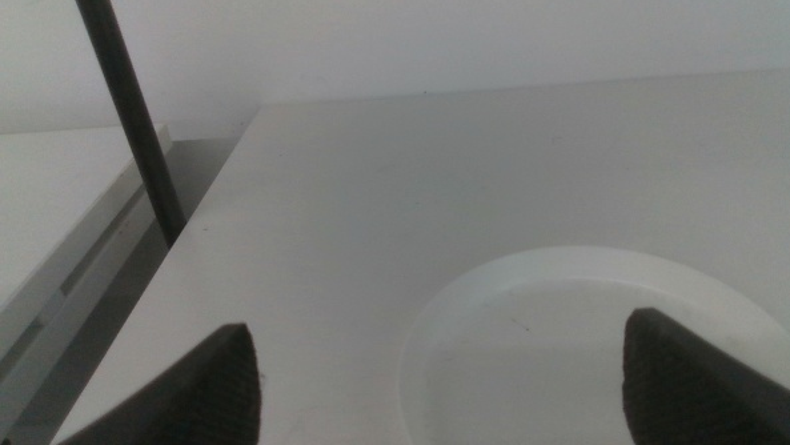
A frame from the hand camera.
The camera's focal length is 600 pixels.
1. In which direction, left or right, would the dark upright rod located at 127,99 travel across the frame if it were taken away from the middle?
left
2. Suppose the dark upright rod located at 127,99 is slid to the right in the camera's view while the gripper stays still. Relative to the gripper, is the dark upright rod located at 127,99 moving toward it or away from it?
toward it
